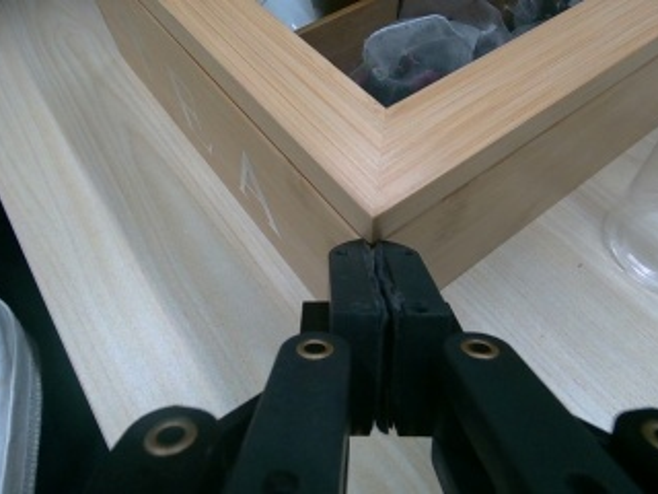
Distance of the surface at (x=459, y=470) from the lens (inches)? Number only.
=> 2.7
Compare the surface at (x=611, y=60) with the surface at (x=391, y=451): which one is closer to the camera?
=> surface at (x=611, y=60)
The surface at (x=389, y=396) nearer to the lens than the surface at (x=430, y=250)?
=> yes
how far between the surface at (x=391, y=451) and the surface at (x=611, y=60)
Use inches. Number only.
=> 5.3
